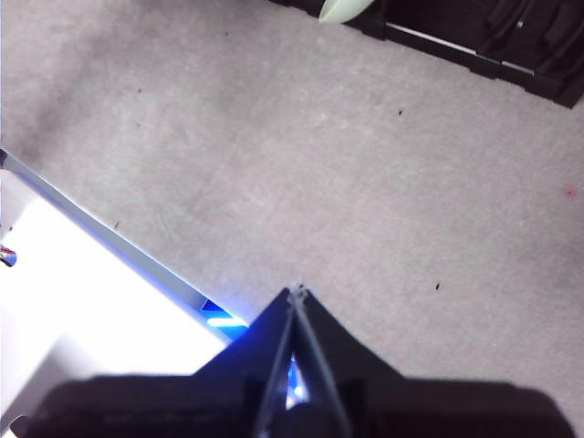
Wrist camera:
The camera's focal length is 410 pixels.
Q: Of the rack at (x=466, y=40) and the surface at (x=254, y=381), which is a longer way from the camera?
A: The rack at (x=466, y=40).
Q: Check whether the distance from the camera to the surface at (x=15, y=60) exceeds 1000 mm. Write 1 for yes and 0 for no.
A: 0
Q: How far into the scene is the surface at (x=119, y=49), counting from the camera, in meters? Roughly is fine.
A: 0.50 m.
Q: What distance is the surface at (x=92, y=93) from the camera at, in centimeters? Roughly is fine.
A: 50 cm.
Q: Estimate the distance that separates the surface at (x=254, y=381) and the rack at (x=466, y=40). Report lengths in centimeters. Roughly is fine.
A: 40 cm.
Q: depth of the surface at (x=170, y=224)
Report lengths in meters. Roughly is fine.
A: 0.45 m.
